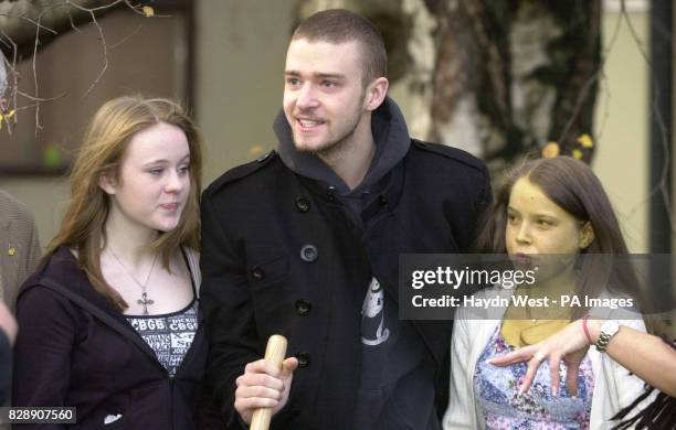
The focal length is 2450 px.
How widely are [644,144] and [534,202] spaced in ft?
20.1

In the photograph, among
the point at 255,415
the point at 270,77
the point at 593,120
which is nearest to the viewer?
the point at 255,415

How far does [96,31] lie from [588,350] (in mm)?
6227

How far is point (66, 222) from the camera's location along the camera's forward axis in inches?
257

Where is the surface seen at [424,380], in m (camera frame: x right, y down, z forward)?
(0.23, 0.45, 6.62)

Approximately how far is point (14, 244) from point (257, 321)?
0.69 meters

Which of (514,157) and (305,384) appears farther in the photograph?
(514,157)

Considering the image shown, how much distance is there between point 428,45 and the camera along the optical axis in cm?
1012

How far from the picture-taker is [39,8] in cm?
783

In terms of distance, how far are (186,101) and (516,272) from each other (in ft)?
18.8

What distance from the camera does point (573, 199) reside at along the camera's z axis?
6.32m

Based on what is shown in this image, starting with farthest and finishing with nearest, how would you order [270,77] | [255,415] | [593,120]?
[270,77]
[593,120]
[255,415]

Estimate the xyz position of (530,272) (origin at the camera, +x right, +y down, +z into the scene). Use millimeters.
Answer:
(501, 151, 6383)

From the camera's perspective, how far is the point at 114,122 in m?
6.56

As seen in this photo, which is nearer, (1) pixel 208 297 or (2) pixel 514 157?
(1) pixel 208 297

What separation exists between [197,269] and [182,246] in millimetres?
101

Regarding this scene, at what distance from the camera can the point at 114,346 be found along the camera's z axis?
241 inches

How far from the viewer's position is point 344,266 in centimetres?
659

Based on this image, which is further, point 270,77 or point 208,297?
point 270,77

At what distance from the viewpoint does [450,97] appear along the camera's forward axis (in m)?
9.80

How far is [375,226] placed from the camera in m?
6.62

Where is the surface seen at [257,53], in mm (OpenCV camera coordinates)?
(-407, -822, 12466)

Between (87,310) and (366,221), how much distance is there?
90cm
